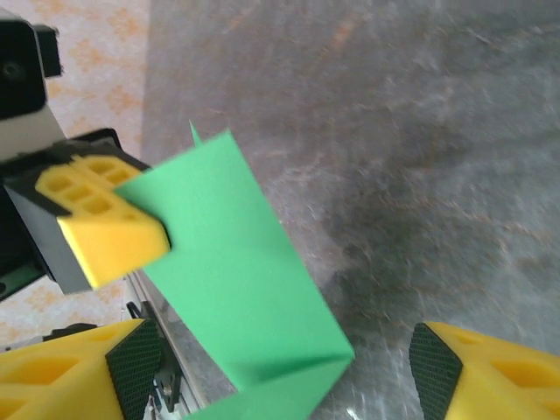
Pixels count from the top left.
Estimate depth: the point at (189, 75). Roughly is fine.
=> That's 430mm.
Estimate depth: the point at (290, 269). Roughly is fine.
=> That's 121mm.
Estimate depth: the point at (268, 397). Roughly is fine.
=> That's 142mm.
